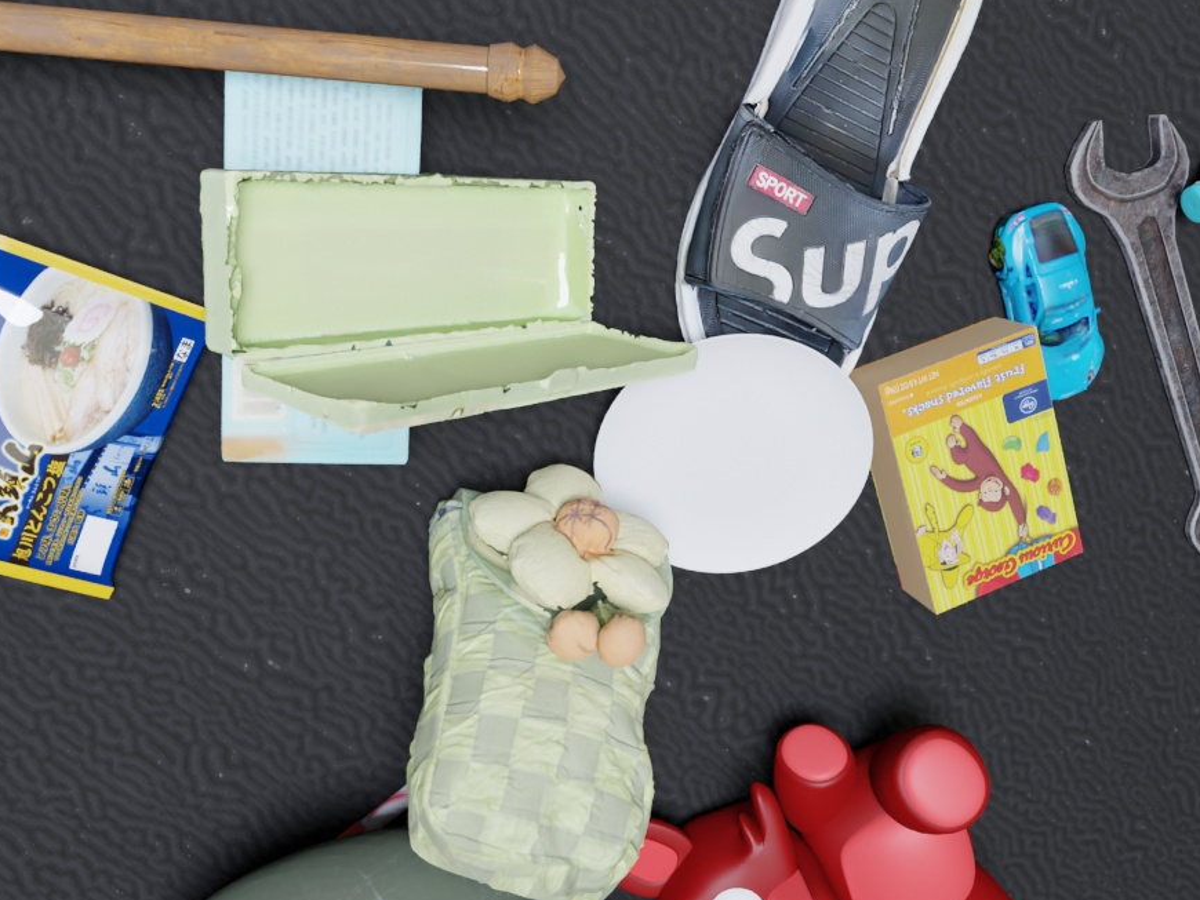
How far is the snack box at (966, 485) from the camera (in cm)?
65.4
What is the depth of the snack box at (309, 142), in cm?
52.8
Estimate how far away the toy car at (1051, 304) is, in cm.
65.5
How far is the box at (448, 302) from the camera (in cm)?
49.3
